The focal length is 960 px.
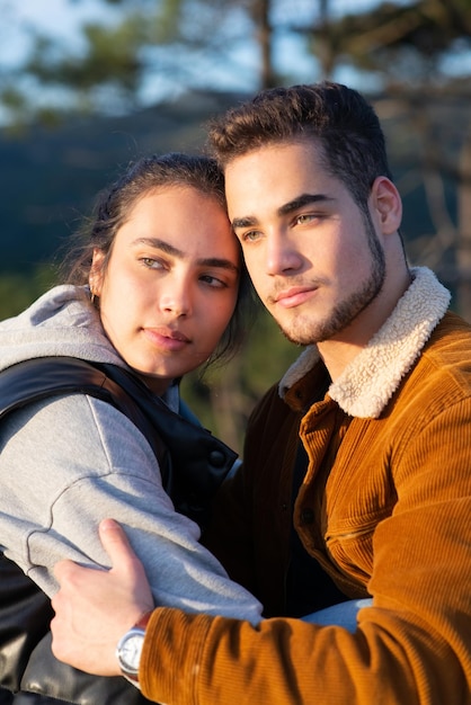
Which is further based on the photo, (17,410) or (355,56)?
(355,56)

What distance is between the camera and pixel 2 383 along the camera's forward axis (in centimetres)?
224

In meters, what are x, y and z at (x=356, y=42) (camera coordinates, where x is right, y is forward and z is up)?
(1.22, 9.59, 3.11)

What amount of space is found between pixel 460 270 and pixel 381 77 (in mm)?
3766

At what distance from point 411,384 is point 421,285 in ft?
1.12

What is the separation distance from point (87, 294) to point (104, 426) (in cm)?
76

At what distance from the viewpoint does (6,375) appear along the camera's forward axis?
7.42 ft

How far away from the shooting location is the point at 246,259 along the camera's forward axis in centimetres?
258

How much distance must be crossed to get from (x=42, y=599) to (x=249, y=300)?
1.24 m

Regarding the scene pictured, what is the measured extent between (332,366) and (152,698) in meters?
1.08

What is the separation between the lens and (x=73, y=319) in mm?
2514

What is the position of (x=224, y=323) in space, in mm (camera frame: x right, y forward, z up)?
(-30, 2703, 81)

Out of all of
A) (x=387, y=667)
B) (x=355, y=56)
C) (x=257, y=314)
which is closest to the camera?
(x=387, y=667)

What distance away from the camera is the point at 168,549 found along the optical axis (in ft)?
6.61

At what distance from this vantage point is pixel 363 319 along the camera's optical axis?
8.32 ft

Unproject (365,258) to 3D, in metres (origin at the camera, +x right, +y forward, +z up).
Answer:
(0.34, 2.53, 0.25)

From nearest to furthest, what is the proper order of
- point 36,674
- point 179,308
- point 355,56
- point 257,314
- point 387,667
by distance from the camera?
point 387,667 < point 36,674 < point 179,308 < point 257,314 < point 355,56

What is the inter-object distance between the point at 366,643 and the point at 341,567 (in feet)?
1.84

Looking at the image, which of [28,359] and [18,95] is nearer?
[28,359]

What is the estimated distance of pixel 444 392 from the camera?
6.97 ft

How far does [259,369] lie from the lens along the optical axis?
10.6 meters

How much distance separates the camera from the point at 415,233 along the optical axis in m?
17.1

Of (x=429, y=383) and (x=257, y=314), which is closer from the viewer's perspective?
(x=429, y=383)
